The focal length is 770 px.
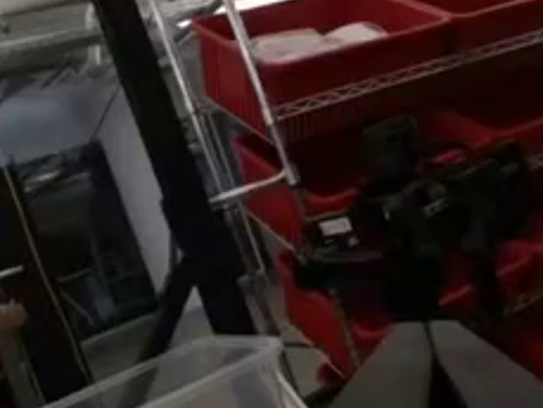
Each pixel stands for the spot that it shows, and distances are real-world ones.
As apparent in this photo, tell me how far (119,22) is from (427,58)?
1544mm

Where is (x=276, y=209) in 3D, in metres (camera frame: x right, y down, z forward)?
(0.018, 0.017, 2.026)

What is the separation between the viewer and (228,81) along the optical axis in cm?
203.6

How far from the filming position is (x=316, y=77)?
6.634 ft

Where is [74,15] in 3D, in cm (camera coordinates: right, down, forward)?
(-127.1, -123.0, 520.8)

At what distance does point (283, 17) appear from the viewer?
7.467 feet

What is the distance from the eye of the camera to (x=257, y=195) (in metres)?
2.105

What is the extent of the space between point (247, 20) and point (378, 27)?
0.449 m

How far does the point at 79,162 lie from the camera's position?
525.9cm

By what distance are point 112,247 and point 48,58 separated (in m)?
1.346

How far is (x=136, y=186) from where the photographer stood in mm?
5063

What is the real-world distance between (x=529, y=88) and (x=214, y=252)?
181.9cm

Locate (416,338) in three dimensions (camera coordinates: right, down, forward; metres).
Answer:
(0.019, 0.017, 0.097)

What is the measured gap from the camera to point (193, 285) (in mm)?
842

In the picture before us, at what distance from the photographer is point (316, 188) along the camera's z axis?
1963mm

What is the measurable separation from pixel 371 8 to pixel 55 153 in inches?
132.20

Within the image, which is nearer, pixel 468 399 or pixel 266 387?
pixel 468 399

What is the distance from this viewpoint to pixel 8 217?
466.4 centimetres

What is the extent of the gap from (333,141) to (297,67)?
0.219 m
